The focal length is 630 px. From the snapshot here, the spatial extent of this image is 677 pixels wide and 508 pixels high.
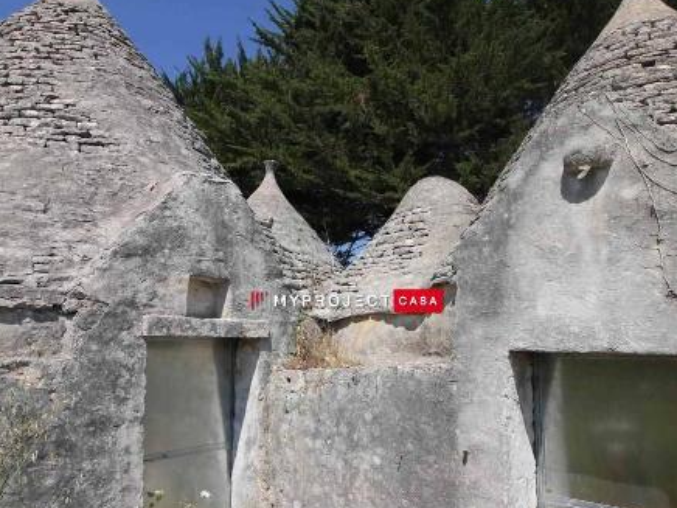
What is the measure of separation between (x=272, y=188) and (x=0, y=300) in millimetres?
4758

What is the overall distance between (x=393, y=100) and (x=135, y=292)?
10679mm

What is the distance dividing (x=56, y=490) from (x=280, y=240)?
371cm

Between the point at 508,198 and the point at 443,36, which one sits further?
the point at 443,36

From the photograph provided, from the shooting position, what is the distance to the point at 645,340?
3359 millimetres

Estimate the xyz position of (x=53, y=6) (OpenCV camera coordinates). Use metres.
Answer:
(-2.85, -2.46, 6.60)

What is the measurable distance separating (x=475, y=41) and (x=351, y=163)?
3766 millimetres

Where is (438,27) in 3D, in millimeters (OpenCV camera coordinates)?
(2322, -5215, 15097)

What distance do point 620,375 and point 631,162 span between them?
122 centimetres

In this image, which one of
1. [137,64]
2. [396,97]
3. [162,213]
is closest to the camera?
[162,213]

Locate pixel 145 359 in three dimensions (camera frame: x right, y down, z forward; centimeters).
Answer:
(-143, 79, 467)

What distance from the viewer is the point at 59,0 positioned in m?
6.70

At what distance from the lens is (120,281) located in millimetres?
4607

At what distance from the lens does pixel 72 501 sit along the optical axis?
4205mm

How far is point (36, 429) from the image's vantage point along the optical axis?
409 cm

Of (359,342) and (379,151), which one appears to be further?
(379,151)

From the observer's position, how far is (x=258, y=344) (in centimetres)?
548

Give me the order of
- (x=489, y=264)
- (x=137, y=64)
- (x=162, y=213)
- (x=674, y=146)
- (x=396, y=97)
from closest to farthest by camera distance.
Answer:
(x=674, y=146)
(x=489, y=264)
(x=162, y=213)
(x=137, y=64)
(x=396, y=97)

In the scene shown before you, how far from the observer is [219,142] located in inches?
633

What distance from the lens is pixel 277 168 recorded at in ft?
49.5

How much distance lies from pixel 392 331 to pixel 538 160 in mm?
2042

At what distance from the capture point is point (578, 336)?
361cm
